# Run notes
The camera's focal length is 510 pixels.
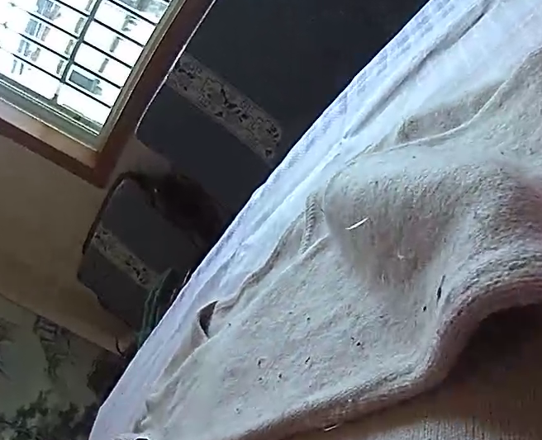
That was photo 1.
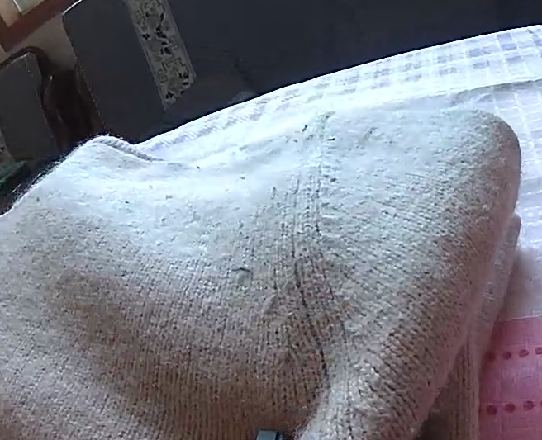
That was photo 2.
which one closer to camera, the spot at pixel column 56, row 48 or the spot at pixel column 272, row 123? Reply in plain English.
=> Of the spot at pixel column 56, row 48 and the spot at pixel column 272, row 123, the lower depth value goes to the spot at pixel column 272, row 123.
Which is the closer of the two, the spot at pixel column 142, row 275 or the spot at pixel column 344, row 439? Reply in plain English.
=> Of the spot at pixel column 142, row 275 and the spot at pixel column 344, row 439, the shallower in depth is the spot at pixel column 344, row 439.
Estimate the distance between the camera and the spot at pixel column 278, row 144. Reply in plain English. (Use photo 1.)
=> The camera's distance to the spot at pixel column 278, row 144 comes out to 1.3m.
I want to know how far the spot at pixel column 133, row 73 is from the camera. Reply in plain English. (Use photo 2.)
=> The camera is separated from the spot at pixel column 133, row 73 by 1.3m.
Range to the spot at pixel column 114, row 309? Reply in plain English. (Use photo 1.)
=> The distance from the camera to the spot at pixel column 114, row 309 is 1.9m.
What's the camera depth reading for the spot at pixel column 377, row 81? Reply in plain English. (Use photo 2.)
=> Relative to the camera, the spot at pixel column 377, row 81 sits at a depth of 0.4m.
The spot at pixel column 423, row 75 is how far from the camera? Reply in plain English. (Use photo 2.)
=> The distance from the camera to the spot at pixel column 423, row 75 is 0.3m.
